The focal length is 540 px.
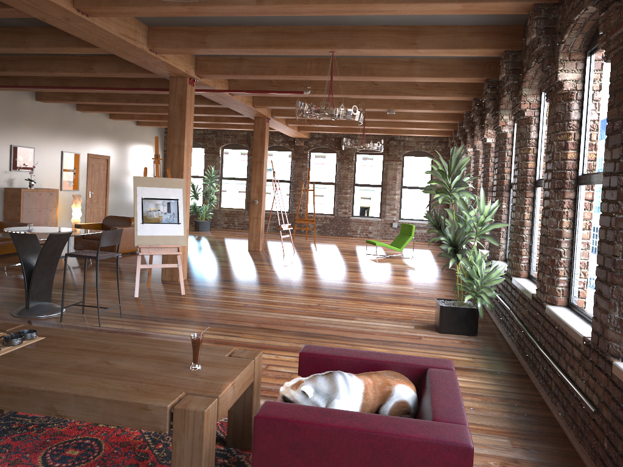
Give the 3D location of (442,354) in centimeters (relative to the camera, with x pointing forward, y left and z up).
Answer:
(515, -125, -140)

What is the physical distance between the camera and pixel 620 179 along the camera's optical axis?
116 inches

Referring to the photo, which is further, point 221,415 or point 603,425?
point 603,425

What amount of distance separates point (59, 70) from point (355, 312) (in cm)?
591

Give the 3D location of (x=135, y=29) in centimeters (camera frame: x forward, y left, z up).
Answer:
(628, 205, 209)

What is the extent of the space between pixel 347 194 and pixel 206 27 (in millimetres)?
10904

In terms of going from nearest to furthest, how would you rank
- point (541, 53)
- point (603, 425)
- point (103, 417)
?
point (103, 417) → point (603, 425) → point (541, 53)

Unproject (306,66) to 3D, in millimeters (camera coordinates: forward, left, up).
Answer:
(7701, 74, 2031)

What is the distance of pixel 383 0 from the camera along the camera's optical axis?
459cm

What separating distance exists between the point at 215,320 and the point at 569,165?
12.8 ft

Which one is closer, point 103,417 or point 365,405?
point 103,417

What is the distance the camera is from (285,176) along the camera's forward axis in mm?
17464

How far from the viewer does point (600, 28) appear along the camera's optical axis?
328 centimetres

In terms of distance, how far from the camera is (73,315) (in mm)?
5906

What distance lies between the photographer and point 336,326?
6.02 metres

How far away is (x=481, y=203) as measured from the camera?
18.7 ft

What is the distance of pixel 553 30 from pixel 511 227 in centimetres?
235

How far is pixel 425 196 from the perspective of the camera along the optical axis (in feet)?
54.6

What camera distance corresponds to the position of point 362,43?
6.09m

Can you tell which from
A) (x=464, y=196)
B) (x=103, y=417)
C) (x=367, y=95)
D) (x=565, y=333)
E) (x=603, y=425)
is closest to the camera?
(x=103, y=417)

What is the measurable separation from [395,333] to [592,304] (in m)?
2.44

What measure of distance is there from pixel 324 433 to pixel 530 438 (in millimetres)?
1991

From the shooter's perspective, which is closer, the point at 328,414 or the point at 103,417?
the point at 328,414
